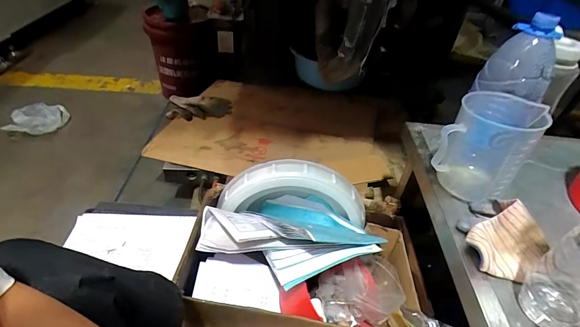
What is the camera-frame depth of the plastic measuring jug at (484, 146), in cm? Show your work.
Opposite edges: (519, 97), (451, 194)
Real size parallel to the image plane ≈ 18.4 cm
Apparent size = √((519 - 451)² + (194 - 97)²) = 118 px
Focal length ≈ 320 px
Depth = focal length × real size / apparent size = 320 × 18.4 / 118 = 49.9 cm
